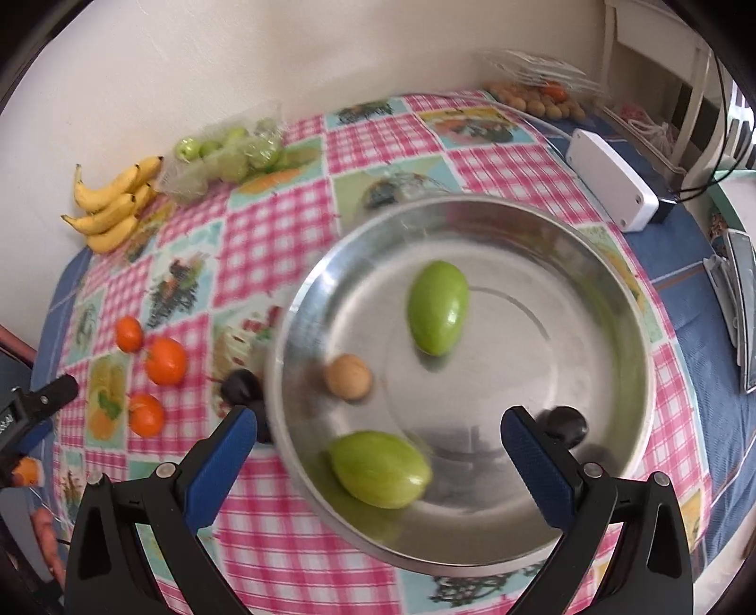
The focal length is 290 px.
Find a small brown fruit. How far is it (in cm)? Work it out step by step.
Location: (347, 377)
Edge pixels: (334, 358), (362, 399)
Span in the image = sqrt((362 - 334)^2 + (399 - 358)^2) = 50 px
Real span: about 2.9 cm
Distance = focal length * real span / span in the image = 290 * 2.9 / 50 = 16.8 cm
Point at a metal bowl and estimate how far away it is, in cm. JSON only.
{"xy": [543, 264], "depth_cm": 18.3}
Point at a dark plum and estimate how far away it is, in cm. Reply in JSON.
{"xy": [567, 426], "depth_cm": 12.6}
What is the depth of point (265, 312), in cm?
21.5
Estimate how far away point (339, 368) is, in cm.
16.4
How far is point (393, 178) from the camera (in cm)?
25.3
